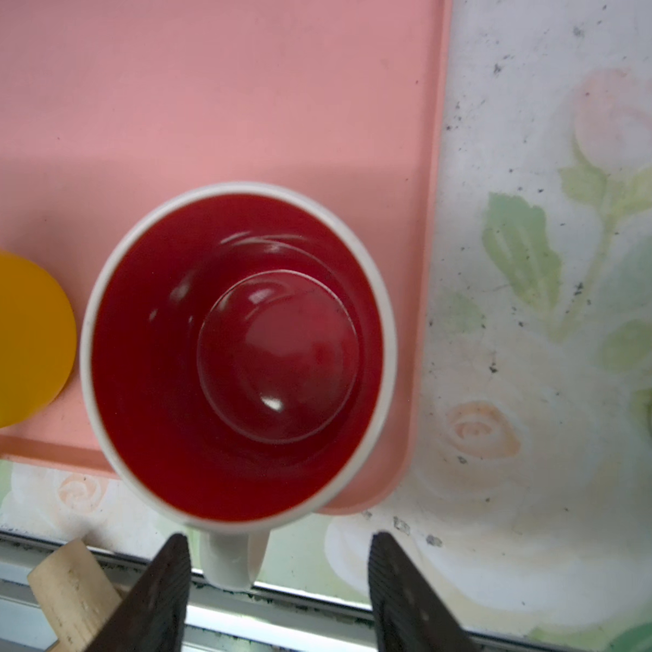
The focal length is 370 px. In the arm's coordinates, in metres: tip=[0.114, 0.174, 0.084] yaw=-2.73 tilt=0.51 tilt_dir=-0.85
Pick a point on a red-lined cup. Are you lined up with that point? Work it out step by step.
Red-lined cup: at (237, 349)
Where the gripper would land: (310, 458)
Error right in the image ≈ -0.033 m
Error up in the image ≈ 0.048 m
Image right, in the arm's axes = (cos(yaw), sin(yaw)) = (cos(-2.73), sin(-2.73)) = (-0.916, -0.400)
Image up, in the arm's axes = (-sin(yaw), cos(yaw)) = (0.400, -0.916)
Move = error right × image right + error up × image up = -0.033 × (-0.916, -0.400) + 0.048 × (0.400, -0.916) = (0.049, -0.031) m
New position = tip + move = (0.114, 0.174) + (0.049, -0.031) = (0.163, 0.143) m
Length of the move = √(0.049² + (-0.031)²) = 0.058 m
Lined up (within 0.02 m)? 0.058 ≥ 0.02, so no
